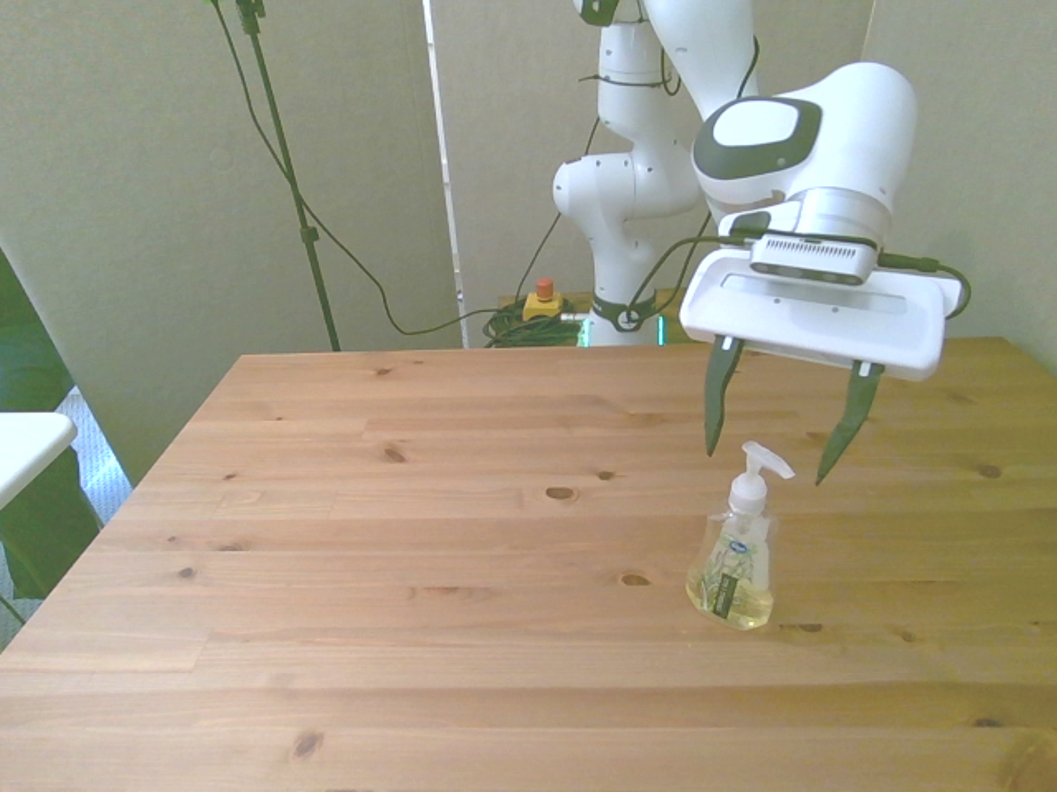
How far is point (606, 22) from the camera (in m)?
0.826
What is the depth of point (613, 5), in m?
0.794
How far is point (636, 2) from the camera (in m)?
0.795
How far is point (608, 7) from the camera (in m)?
0.797
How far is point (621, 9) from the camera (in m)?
0.803
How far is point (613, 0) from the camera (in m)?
0.786
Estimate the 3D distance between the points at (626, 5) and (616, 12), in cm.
1.4
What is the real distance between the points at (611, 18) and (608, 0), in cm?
3.1
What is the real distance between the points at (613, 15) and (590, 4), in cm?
3.3
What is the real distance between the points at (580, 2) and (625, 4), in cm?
5.8
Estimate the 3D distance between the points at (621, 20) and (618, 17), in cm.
1.1
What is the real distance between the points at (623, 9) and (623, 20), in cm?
2.3
